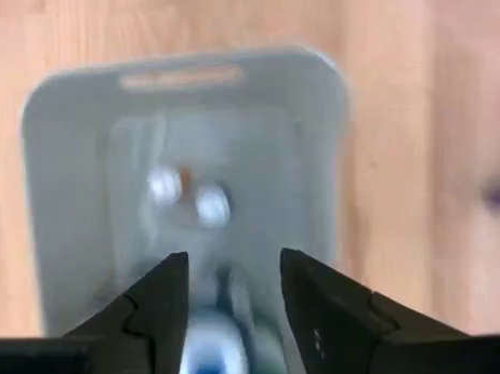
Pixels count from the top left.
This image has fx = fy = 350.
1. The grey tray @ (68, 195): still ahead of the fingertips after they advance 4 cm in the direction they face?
Yes
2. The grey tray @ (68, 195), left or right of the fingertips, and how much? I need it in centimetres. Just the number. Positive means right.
-8.4
